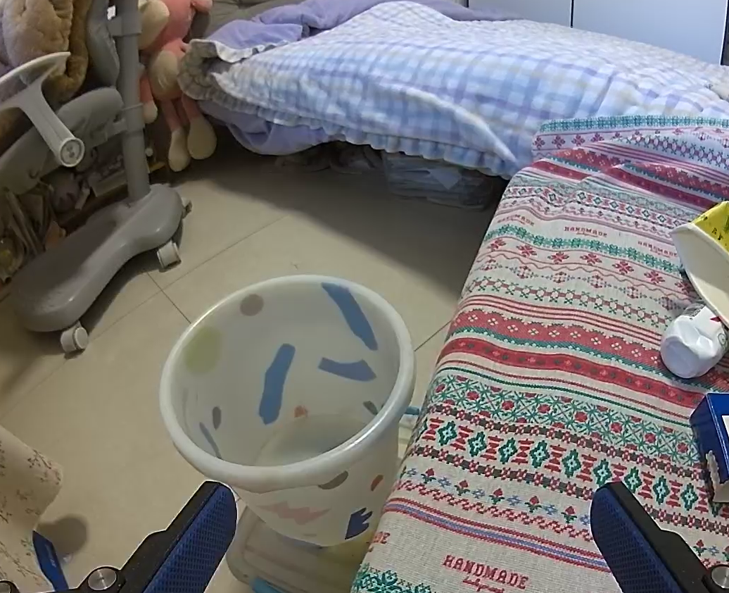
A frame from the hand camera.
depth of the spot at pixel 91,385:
702mm
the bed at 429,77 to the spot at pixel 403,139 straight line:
128mm
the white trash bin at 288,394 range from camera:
417mm
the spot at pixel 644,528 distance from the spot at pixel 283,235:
974mm
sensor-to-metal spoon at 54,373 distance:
not in the image
